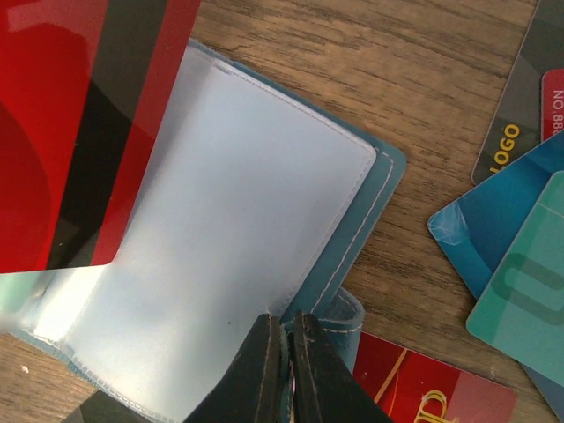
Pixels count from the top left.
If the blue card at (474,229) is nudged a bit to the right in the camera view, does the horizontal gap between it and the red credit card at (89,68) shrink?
No

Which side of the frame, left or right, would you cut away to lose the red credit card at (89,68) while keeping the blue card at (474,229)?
Left

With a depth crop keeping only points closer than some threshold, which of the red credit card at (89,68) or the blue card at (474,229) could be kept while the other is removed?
The red credit card

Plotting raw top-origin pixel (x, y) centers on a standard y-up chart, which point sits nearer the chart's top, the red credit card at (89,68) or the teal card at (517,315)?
The teal card

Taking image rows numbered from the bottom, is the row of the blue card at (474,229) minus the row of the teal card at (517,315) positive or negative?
Positive

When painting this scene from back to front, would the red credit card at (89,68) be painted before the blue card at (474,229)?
No

